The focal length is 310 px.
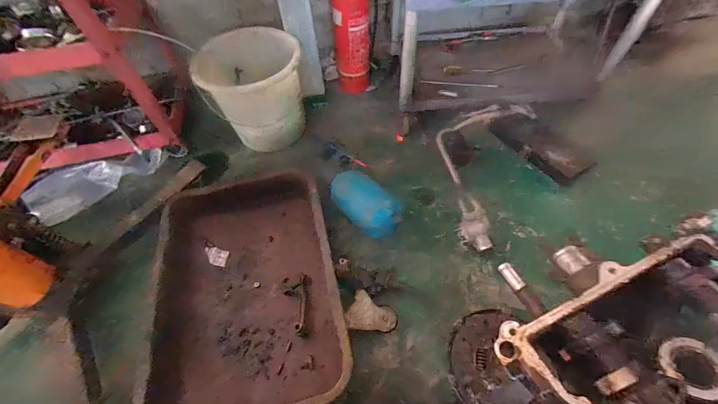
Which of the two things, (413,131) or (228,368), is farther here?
(413,131)

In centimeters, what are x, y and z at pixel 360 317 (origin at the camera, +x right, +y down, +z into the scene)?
(0.4, 27.5, 73.1)

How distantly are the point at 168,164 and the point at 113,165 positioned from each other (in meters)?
0.155

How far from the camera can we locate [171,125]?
1098mm

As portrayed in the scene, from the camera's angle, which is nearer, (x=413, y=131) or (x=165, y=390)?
(x=165, y=390)

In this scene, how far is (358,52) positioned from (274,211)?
0.655 meters

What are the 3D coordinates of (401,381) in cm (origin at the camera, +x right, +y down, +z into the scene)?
(9.5, 40.4, 69.2)

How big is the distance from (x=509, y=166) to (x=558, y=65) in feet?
1.225

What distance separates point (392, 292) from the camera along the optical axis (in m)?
0.785

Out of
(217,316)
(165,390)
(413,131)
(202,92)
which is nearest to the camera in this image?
(165,390)

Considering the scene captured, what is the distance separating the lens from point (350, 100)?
1297 millimetres

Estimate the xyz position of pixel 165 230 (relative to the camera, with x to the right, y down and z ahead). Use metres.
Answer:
(-0.541, 0.079, 0.863)

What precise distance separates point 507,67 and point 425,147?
37.8 cm

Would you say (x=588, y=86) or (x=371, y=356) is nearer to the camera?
(x=371, y=356)

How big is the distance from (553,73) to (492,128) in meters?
0.273

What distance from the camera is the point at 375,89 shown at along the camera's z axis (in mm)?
1316

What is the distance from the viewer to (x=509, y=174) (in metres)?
1.022

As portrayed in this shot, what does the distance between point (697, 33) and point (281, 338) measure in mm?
1883

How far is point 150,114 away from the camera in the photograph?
105.6 centimetres

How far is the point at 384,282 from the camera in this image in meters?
0.800

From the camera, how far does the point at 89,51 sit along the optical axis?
2.673 ft

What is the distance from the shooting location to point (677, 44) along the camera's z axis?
121.9 centimetres

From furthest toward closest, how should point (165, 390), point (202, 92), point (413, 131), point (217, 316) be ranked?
point (413, 131), point (202, 92), point (217, 316), point (165, 390)
